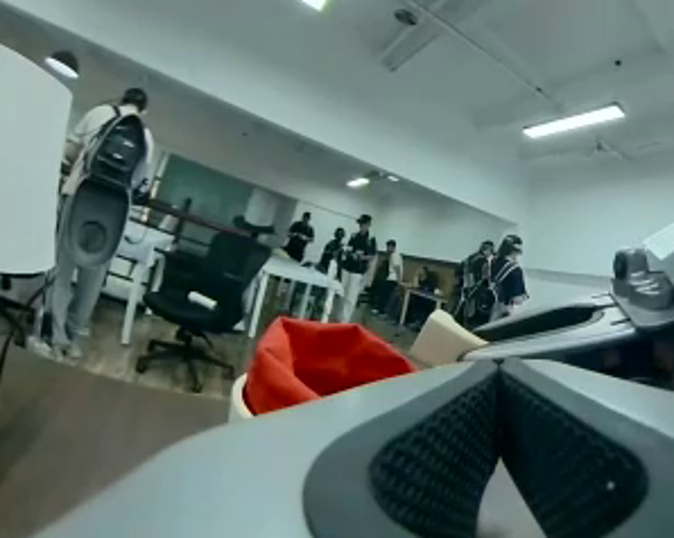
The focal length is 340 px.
How far from the camera would you say the point at <240, 159> is?
About 5.1 metres
Compare the point at <562, 204> with the point at <641, 1>: which one is closer to the camera?
The point at <641, 1>
please estimate depth for the point at <220, 288>
About 2.6 metres
For this image, determine the depth of the point at <313, 154>.
About 5.3 metres
checking depth order, the point at <433, 166> or the point at <231, 39> nearer the camera?
The point at <231, 39>
